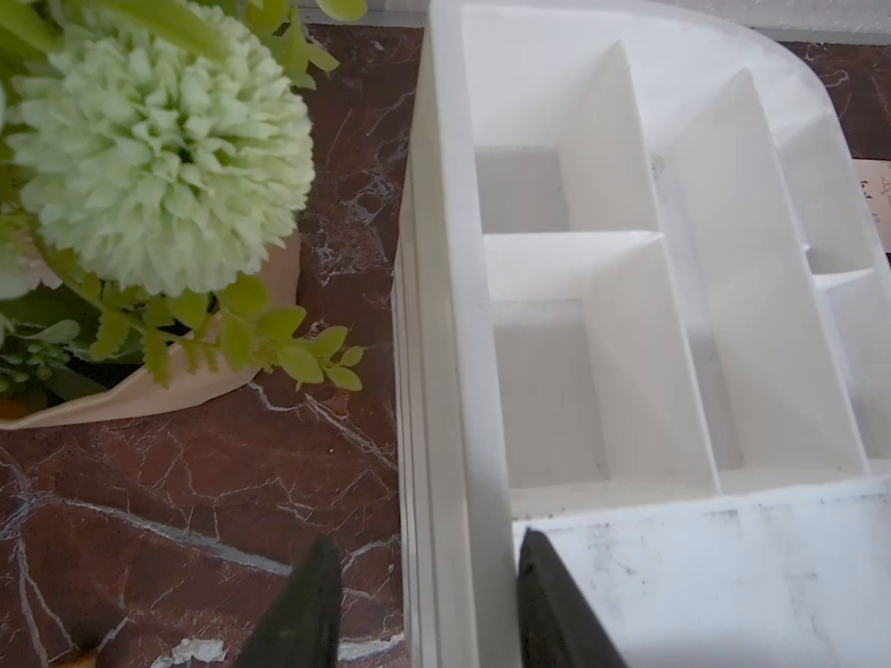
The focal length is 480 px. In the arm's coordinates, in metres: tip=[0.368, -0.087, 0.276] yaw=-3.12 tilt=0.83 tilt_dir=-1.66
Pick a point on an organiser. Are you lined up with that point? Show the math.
Organiser: at (440, 229)
Going straight down, the gripper lands at: (385, 496)
Offset right in the picture ≈ 0.003 m
Offset up in the picture ≈ 0.069 m
Picture right, in the arm's axes = (cos(yaw), sin(yaw)) = (cos(-3.12), sin(-3.12)) = (-1.000, -0.022)
Picture up, in the arm's axes = (-sin(yaw), cos(yaw)) = (0.022, -1.000)
Move = offset right * picture right + offset up * picture up = 0.003 * (-1.000, -0.022) + 0.069 * (0.022, -1.000) = (-0.001, -0.069) m
New position = tip + move = (0.368, -0.087) + (-0.001, -0.069) = (0.367, -0.156) m
Length of the move = sqrt((-0.001)^2 + (-0.069)^2) = 0.069 m
Lined up (within 0.02 m)? 0.069 >= 0.02, so no
